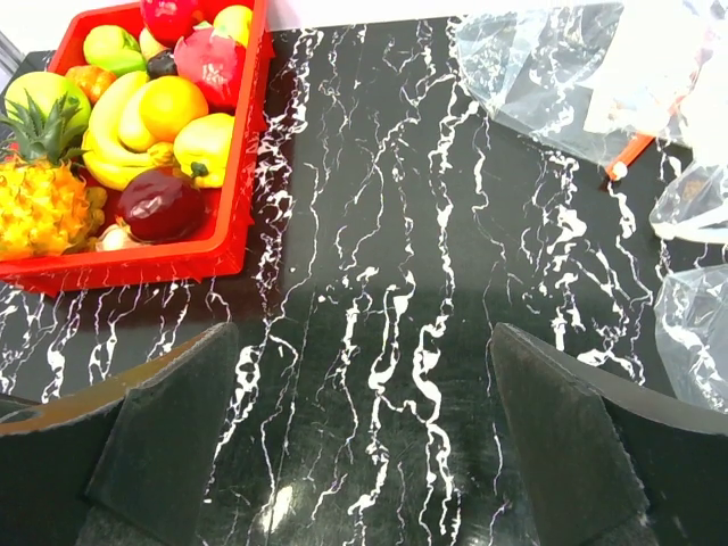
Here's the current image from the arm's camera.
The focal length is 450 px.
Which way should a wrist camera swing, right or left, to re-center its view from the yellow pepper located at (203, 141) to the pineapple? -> Left.
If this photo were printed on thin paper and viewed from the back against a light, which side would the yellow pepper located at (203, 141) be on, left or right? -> Right.
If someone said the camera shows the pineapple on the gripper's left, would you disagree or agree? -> Agree.
